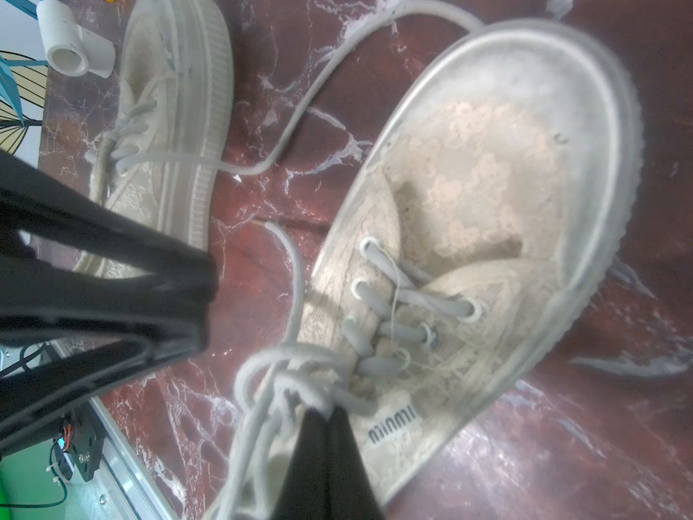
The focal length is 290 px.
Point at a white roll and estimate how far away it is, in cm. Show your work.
Position in the image: (79, 53)
Edge pixels: (52, 66), (84, 27)
Size in the image = sqrt((84 - 52)^2 + (66 - 27)^2) = 50 px
Physical size ≈ 5.1 cm
Depth = focal length * physical size / size in the image = 290 * 5.1 / 50 = 29.6 cm
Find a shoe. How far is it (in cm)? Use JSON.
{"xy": [466, 255], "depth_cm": 11.3}
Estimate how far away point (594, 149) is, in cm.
8.2
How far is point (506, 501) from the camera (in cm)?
13.5
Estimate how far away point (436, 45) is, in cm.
14.9
